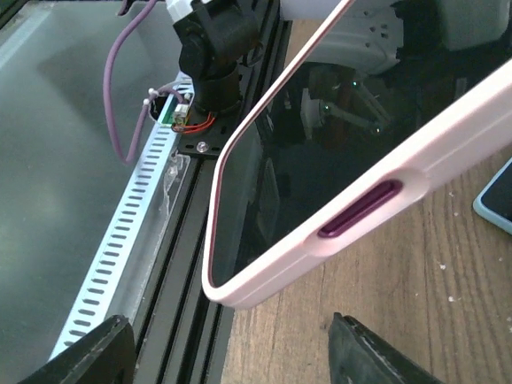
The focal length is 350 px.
> Is the gripper currently to the right of the phone seen at [391, 102], so that it must move left?
no
> How far left or right of the fingertips is the purple oblong side button?
2.7 cm right
> Find the distance between the purple oblong side button and the camera.
6.3 cm
> Along the viewing direction, how far away is the phone seen at [391, 102]?
7.0 cm
> In the robot's wrist image, does the tool tip move up or down to aim at the phone seen at [391, 102]?
up
